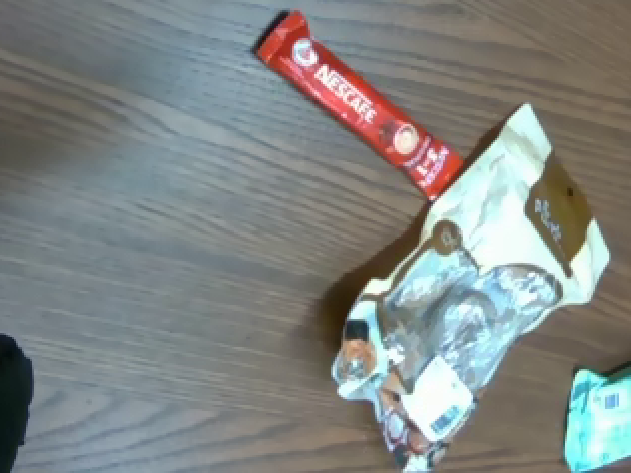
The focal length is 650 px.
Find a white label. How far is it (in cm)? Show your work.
Location: (439, 399)
Endpoints: (415, 422), (459, 379)
Span in pixels = √((459 - 415)² + (422 - 379)²) = 62 px
Actual span ≈ 3.9 cm
Depth = focal length × actual span / span in pixels = 650 × 3.9 / 62 = 40.9 cm
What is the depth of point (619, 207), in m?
0.507
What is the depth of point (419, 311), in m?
0.412
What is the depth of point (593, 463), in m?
0.525
